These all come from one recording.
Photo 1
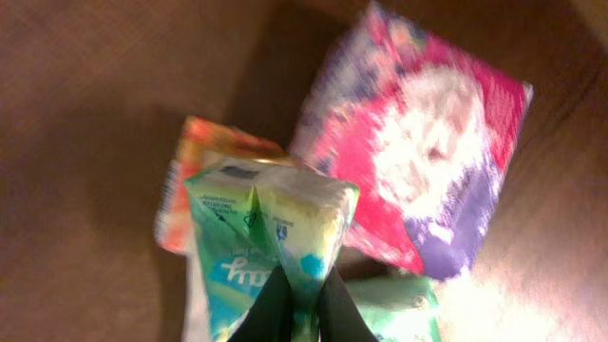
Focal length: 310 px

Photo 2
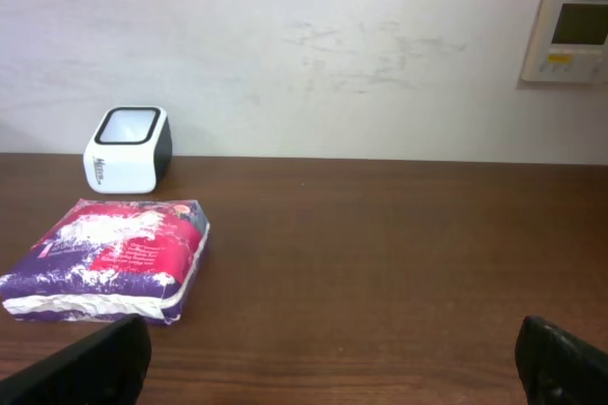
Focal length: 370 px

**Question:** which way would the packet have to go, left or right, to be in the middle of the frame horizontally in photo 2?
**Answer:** right

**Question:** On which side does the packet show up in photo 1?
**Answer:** right

